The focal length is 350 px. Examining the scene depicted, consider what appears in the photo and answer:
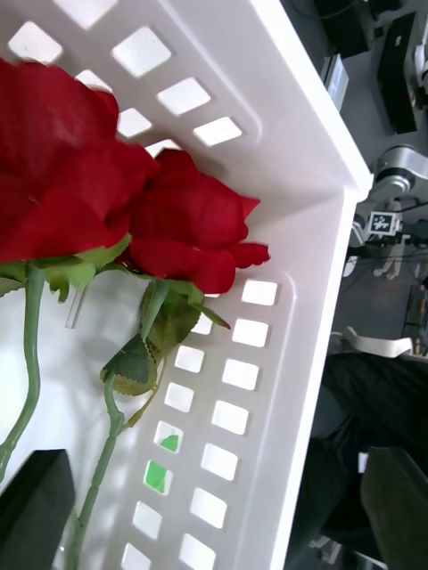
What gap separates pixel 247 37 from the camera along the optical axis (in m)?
0.124

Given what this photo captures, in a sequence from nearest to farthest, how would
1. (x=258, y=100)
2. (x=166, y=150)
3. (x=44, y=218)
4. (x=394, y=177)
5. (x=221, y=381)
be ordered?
(x=44, y=218), (x=258, y=100), (x=166, y=150), (x=221, y=381), (x=394, y=177)

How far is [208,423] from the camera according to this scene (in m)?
0.210

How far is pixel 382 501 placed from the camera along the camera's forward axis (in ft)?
0.292

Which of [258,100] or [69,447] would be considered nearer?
[258,100]

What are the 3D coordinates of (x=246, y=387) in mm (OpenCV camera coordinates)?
(21, 59, 203)

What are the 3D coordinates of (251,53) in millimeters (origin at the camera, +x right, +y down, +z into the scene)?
(16, -87, 130)

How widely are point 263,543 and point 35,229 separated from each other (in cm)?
18.1

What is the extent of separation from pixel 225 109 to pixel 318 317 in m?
0.116

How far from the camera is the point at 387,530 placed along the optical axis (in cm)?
8.7

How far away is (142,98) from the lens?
15.8 centimetres

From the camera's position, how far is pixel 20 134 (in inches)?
4.31

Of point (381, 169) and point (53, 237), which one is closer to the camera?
point (53, 237)

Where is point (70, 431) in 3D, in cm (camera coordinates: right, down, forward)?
(-7.8, 8.2, 19.6)

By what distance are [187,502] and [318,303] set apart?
0.138 meters

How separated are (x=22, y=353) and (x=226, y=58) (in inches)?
6.37

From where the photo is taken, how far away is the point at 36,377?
0.574 ft

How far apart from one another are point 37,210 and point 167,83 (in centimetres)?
8.1

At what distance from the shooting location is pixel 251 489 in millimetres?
185

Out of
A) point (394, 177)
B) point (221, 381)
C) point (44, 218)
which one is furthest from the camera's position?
point (394, 177)

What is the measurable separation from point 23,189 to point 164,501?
0.194 m

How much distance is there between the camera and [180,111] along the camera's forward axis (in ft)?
0.539

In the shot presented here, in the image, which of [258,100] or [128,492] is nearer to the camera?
[258,100]
